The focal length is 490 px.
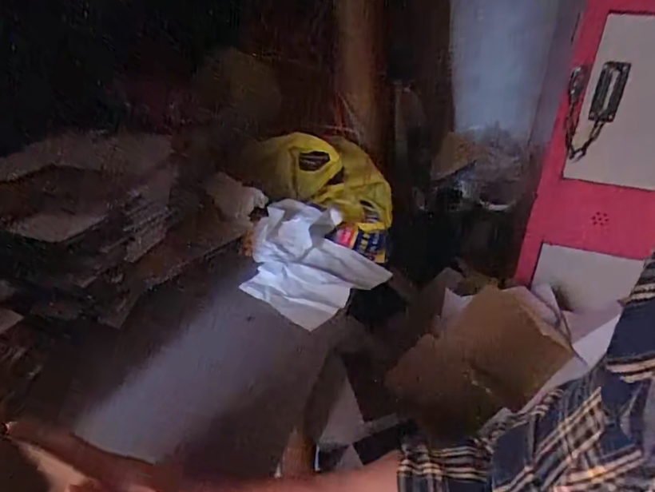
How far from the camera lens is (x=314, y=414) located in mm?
778

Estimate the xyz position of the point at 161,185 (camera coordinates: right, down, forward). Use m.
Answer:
(-0.223, -0.081, 0.659)

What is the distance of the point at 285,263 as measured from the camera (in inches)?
25.84

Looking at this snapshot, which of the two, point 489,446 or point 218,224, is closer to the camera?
point 489,446

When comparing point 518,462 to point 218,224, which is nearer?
point 518,462

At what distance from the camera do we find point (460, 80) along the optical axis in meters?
0.82

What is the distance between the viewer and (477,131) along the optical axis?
3.596ft

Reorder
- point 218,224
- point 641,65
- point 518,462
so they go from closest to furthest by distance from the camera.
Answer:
point 518,462
point 218,224
point 641,65

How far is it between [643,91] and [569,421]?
30.19 inches

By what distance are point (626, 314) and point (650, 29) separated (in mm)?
773

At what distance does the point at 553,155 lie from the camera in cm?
91.3

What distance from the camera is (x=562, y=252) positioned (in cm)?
90.9

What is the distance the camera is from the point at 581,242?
89.8cm

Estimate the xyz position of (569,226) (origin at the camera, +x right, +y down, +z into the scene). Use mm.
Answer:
(437, -35, 887)

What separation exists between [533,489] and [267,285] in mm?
422

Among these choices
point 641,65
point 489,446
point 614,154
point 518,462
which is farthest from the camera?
point 614,154

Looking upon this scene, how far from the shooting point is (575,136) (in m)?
0.82

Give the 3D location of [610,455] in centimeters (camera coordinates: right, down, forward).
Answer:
(10.7, 7.9, 18.5)

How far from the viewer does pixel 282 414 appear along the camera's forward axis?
2.491 feet

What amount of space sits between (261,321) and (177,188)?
0.22 m

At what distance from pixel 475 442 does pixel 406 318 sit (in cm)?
42.9

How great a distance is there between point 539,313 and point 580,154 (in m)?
0.29

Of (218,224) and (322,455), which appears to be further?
(322,455)
